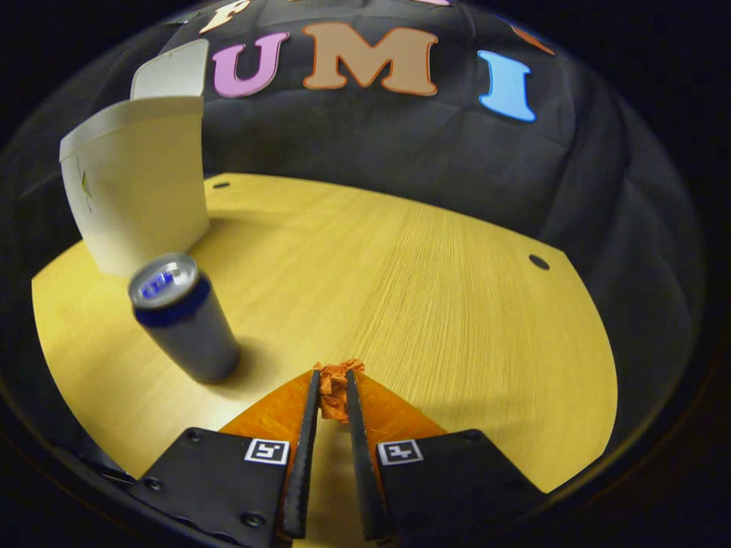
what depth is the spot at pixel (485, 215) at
25.4 in
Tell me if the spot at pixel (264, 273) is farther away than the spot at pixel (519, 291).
nope
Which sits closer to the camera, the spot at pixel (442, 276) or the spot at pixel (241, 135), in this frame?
the spot at pixel (442, 276)
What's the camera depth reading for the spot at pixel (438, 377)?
8.0 in
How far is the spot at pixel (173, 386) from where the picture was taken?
5.8 in
